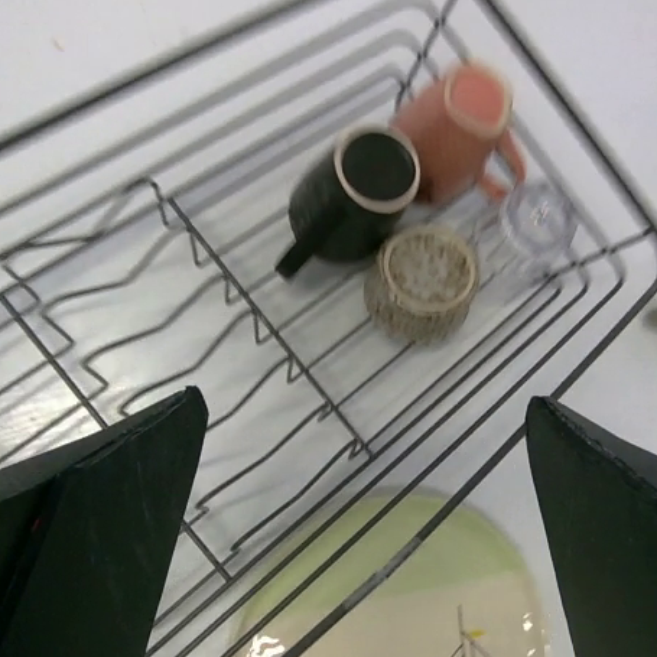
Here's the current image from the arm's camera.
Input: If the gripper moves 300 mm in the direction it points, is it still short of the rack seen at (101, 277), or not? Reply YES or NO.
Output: NO
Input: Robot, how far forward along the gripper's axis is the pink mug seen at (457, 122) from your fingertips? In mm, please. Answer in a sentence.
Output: It's 221 mm.
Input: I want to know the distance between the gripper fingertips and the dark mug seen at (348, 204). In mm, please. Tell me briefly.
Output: Estimated at 182 mm.
